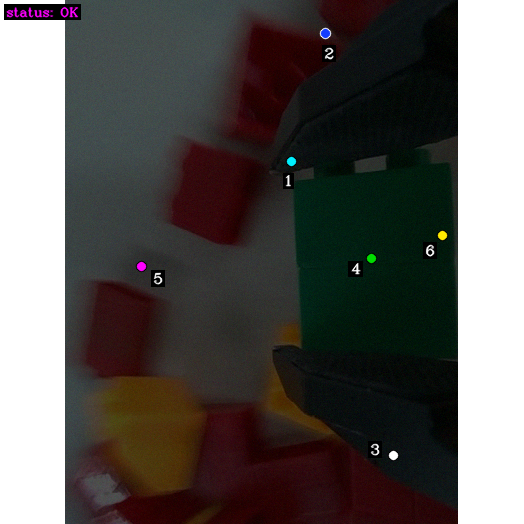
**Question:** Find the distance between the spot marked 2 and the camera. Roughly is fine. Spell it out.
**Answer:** Fifteen centimetres

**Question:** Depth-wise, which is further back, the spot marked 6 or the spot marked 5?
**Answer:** The spot marked 5

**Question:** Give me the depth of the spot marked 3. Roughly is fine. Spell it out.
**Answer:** Six centimetres

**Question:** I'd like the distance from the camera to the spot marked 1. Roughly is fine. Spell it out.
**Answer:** Ten centimetres

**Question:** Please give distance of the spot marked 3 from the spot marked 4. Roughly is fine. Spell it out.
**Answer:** Four centimetres

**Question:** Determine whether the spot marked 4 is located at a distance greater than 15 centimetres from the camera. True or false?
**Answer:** False

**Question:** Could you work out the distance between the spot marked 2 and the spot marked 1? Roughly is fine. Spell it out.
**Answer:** Seven centimetres

